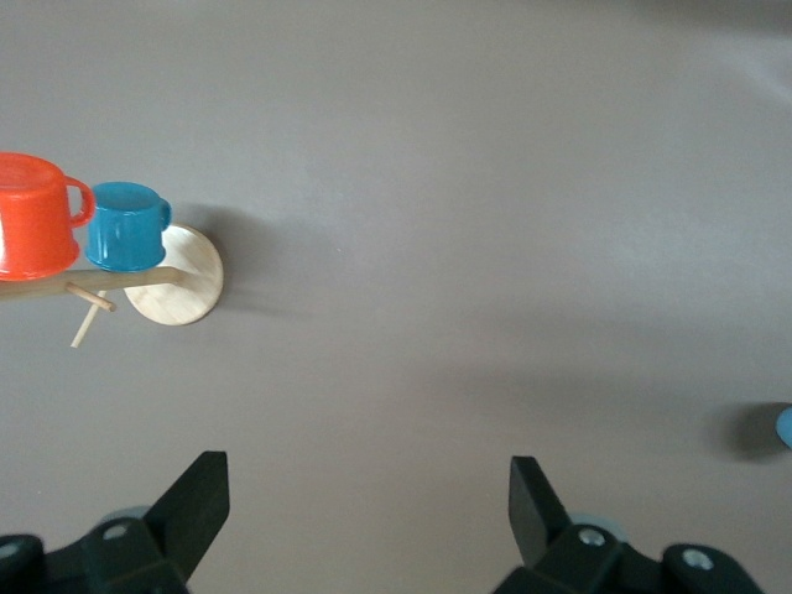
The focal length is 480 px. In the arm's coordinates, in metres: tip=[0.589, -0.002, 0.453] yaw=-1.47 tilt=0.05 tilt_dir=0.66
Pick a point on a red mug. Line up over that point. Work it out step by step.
Red mug: pixel (34, 232)
Where the gripper would land: (401, 333)
Gap right in the image: about -0.258 m
Gap up in the image: about 0.109 m
Image right, in the arm's axes = (cos(yaw), sin(yaw)) = (cos(-1.47), sin(-1.47)) = (0.101, -0.995)
Image up, in the arm's axes = (-sin(yaw), cos(yaw)) = (0.995, 0.101)
Move = gap right * image right + gap up * image up = -0.258 * (0.101, -0.995) + 0.109 * (0.995, 0.101) = (0.082, 0.268) m
Target = tip + move = (0.589, -0.002) + (0.082, 0.268) = (0.671, 0.266) m
Distance to move = sqrt(0.082^2 + 0.268^2) = 0.280 m
Already lined up (within 0.02 m)? 0.280 >= 0.02, so no
